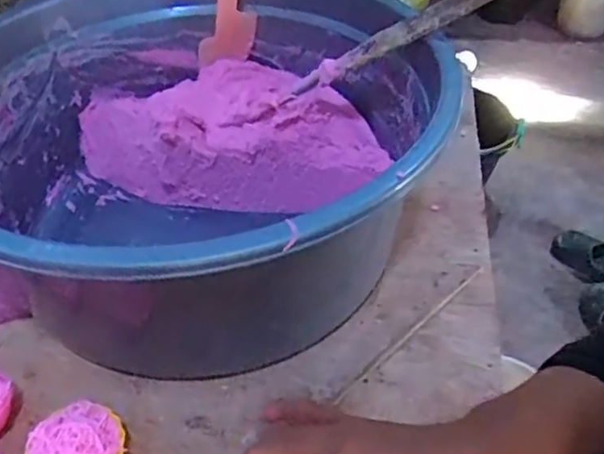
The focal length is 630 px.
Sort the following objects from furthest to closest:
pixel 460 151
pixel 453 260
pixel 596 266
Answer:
pixel 596 266
pixel 460 151
pixel 453 260

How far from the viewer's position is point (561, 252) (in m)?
1.620

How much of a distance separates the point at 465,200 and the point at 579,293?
1.087m

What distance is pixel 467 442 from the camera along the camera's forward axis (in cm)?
30.8

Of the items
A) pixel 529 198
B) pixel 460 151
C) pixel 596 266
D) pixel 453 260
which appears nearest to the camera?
pixel 453 260

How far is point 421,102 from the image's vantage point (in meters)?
0.502

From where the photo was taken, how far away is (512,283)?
157.0cm

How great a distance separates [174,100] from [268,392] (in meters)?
0.277

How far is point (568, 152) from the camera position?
72.38 inches

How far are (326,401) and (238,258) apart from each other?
0.176m

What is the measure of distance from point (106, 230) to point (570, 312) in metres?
1.256

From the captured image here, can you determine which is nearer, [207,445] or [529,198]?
[207,445]

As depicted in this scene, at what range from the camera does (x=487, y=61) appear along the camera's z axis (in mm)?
2165

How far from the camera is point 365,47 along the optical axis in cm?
51.3

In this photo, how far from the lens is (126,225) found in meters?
0.607

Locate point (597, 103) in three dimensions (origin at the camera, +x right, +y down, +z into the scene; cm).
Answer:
(96.2, -40.3, 204.5)

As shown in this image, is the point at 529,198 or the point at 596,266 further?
the point at 529,198

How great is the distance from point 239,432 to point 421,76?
0.304m

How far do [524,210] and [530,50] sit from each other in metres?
0.695

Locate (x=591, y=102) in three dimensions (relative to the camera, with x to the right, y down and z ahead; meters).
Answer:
(0.943, -0.409, 2.049)

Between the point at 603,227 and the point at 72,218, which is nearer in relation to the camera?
the point at 72,218

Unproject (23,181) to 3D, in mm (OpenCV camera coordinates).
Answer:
(-252, -42, 566)

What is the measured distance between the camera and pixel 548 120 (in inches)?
75.32
